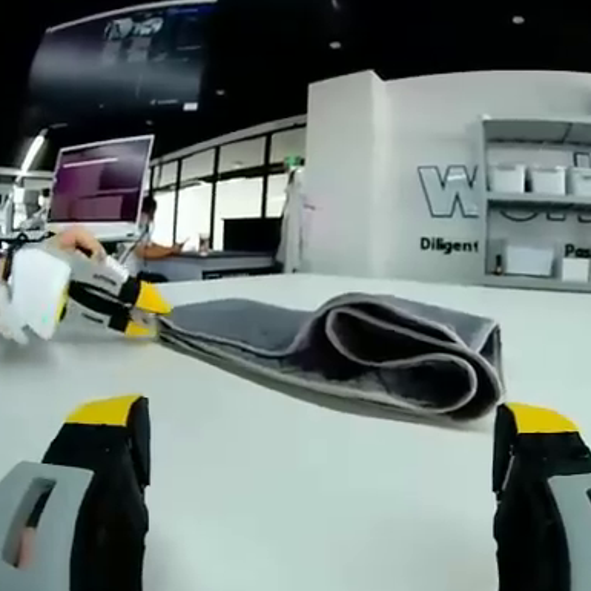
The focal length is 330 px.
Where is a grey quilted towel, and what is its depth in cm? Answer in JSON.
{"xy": [390, 350], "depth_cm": 22.6}
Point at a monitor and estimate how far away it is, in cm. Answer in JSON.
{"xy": [100, 177], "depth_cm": 68.9}
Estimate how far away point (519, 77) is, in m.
2.188
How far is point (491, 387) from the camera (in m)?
0.179
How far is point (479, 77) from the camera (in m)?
2.394
